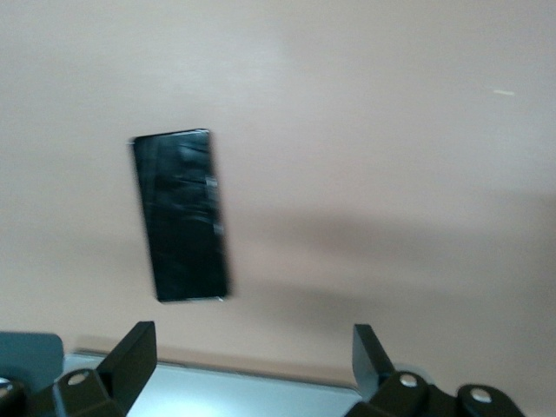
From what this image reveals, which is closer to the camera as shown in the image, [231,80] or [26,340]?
[231,80]

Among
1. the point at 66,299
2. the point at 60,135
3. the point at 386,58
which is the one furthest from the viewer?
the point at 66,299

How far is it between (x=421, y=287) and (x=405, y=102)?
6.67 inches

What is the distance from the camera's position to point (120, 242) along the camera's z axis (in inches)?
12.74

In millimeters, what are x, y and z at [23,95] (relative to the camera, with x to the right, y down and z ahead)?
(-236, -104, 305)

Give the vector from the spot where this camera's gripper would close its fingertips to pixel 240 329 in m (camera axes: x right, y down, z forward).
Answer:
(-0.029, 0.058, 0.167)

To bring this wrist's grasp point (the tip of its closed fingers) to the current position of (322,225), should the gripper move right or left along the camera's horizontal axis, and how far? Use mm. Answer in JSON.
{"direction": "right", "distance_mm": 50}

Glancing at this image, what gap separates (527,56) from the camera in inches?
10.84

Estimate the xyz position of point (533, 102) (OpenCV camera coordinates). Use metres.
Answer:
(0.214, -0.090, 0.281)

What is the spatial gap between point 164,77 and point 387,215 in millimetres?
234

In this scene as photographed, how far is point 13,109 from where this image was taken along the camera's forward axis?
12.12 inches

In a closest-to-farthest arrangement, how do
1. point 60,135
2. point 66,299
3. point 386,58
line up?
point 386,58 < point 60,135 < point 66,299

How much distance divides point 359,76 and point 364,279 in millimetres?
182

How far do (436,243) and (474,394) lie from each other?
0.227 metres

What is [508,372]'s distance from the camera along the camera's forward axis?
32.2 cm

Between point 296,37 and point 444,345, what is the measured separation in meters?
0.314

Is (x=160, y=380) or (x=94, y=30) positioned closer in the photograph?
(x=94, y=30)

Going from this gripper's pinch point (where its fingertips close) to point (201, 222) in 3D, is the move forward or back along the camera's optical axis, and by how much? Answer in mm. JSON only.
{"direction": "forward", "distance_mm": 146}

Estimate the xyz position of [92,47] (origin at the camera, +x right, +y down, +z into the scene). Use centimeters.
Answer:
(-16.6, -14.4, 29.5)

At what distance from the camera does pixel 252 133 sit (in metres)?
0.299

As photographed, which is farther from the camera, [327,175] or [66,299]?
[66,299]

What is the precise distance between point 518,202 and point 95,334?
42.5 cm

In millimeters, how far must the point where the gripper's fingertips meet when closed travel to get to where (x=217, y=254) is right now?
159

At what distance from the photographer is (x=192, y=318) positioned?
0.332m

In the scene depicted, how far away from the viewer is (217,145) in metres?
0.303

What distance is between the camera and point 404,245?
1.008 feet

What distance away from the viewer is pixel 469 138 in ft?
0.947
